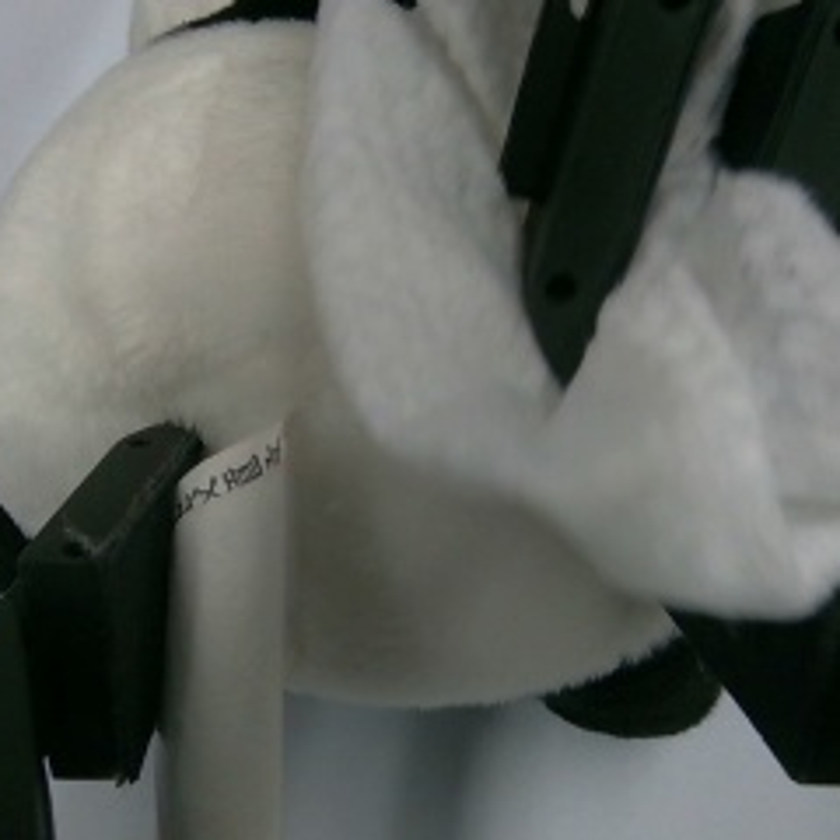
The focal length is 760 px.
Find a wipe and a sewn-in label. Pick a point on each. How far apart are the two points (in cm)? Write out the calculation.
Wipe: pixel (743, 386), depth ≈ 6.6 cm
Sewn-in label: pixel (225, 579), depth ≈ 7.7 cm
Gap across the image ≈ 5.1 cm
Depth gap = 7.7 − 6.6 = 1.1 cm
Total distance = √(gap across the image² + depth gap²) = √(5.1² + 1.1²) = 5.2 cm
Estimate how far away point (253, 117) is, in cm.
10.1
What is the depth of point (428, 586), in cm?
10.4
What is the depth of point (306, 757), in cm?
17.8
